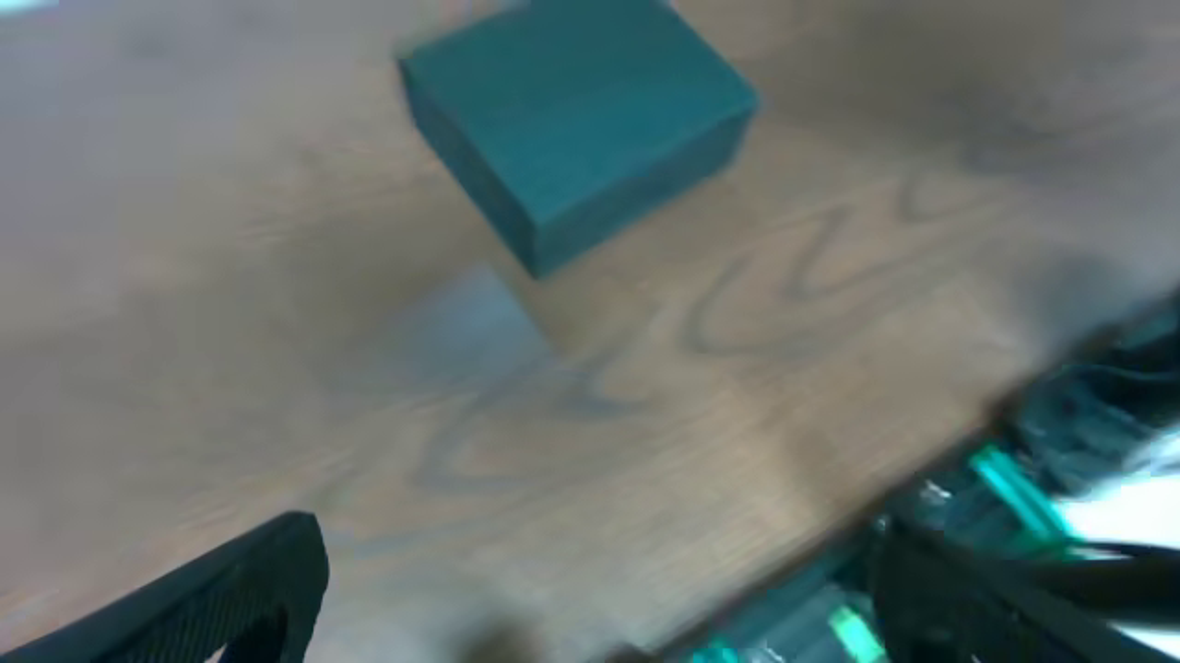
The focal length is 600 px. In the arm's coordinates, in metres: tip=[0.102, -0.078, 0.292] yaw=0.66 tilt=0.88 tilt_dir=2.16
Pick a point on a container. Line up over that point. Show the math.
Container: at (576, 113)
Where the gripper would land: (547, 584)
Gap right in the picture ≈ 0.004 m
Gap up in the picture ≈ 0.303 m
Picture right, in the arm's axes = (cos(yaw), sin(yaw)) = (cos(0.66), sin(0.66)) = (0.790, 0.613)
Picture up, in the arm's axes = (-sin(yaw), cos(yaw)) = (-0.613, 0.790)
Move = gap right · picture right + gap up · picture up = 0.004 · (0.790, 0.613) + 0.303 · (-0.613, 0.790) = (-0.183, 0.242) m
Target = tip + move = (0.102, -0.078) + (-0.183, 0.242) = (-0.081, 0.164) m
Length of the move = √((-0.183)² + 0.242²) = 0.303 m
Lined up already (within 0.02 m)? 0.303 ≥ 0.02, so no
